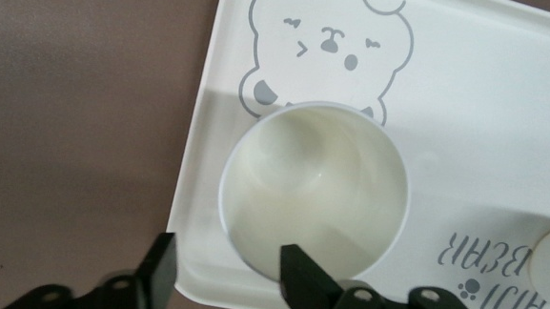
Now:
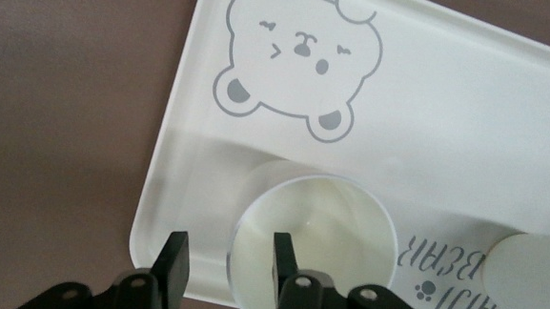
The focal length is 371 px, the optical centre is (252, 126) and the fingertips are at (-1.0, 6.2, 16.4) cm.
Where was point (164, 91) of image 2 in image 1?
[189, 96]
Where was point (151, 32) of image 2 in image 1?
[172, 37]
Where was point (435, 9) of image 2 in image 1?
out of view
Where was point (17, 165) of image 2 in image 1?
[42, 180]
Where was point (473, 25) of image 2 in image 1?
[509, 7]
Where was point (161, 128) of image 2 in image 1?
[189, 134]
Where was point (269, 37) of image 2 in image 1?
[294, 35]
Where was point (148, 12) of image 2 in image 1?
[168, 17]
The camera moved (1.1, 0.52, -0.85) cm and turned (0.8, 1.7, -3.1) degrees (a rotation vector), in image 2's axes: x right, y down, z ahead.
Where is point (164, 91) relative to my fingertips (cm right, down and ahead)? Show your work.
Match in image 1: (189, 96)
Lens distortion: small
Corrected for the turn = (189, 96) rotated by (-0.8, -1.7, 3.1) degrees = (179, 97)
Shift in x = 179 - 164 = 15 px
Pixels from centre = 179 - 252 = -73 px
Depth = (focal length · move right - pixels from centre · move ahead) / shift = (371 · 1.1 - (-73) · (-0.85)) / 15 = (408.1 - 62.05) / 15 = 346.05 / 15 = 23.1 cm
Right of the camera = (x - centre x) · depth / focal length = (164 - 252) · 23.1 / 371 = -5.5 cm
Down from the camera = (y - centre y) · depth / focal length = (91 - 126) · 23.1 / 371 = -2.2 cm
Offset = (right, down, depth) - fingertips = (-5.5, -2.2, 23.1) - (-1.0, 6.2, 16.4) = (-4.5, -8.4, 6.7) cm
Between the fingers? no
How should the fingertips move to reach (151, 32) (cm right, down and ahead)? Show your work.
Match in image 1: (172, 37)
Lens distortion: small
Corrected for the turn = (172, 37) rotated by (-0.8, -1.7, 3.1) degrees = (166, 37)
Shift in x = 166 - 151 = 15 px
Pixels from centre = 166 - 252 = -86 px
Depth = (focal length · move right - pixels from centre · move ahead) / shift = (371 · 1.1 - (-86) · (-0.85)) / 15 = (408.1 - 73.1) / 15 = 335 / 15 = 22.3 cm
Right of the camera = (x - centre x) · depth / focal length = (151 - 252) · 22.3 / 371 = -6.1 cm
Down from the camera = (y - centre y) · depth / focal length = (32 - 126) · 22.3 / 371 = -5.7 cm
Offset = (right, down, depth) - fingertips = (-6.1, -5.7, 22.3) - (-1.0, 6.2, 16.4) = (-5.1, -11.9, 5.9) cm
Between the fingers? no
